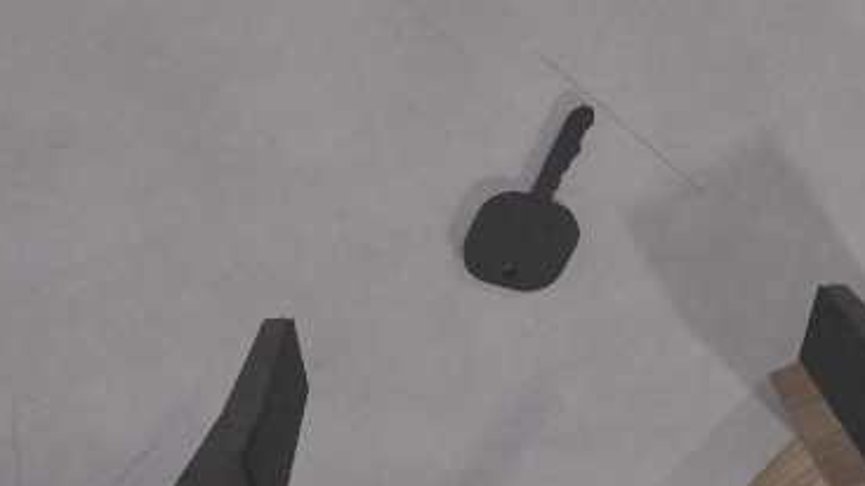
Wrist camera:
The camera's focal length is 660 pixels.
Question: left shift needed to align gripper with the spot at pixel x=102, y=289? True or false?
Answer: True

Question: What's the approach-axis offset to the key from the fingertips?
Answer: 4.4 cm ahead.

Question: From the tips of the fingers, how far forward along the approach axis is the spot at pixel x=102, y=289?
Answer: The spot at pixel x=102, y=289: 4.4 cm.

